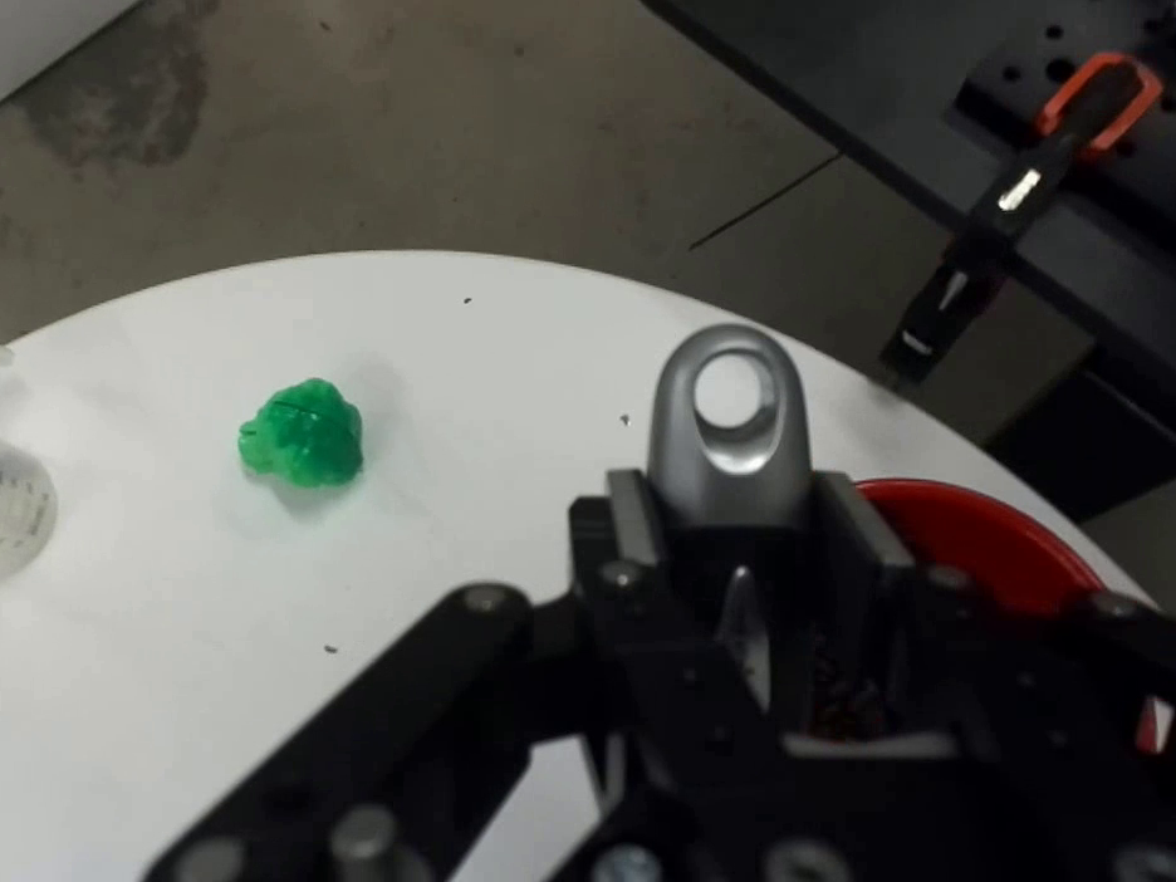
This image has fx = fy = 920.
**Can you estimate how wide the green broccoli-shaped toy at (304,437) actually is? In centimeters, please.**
5.8

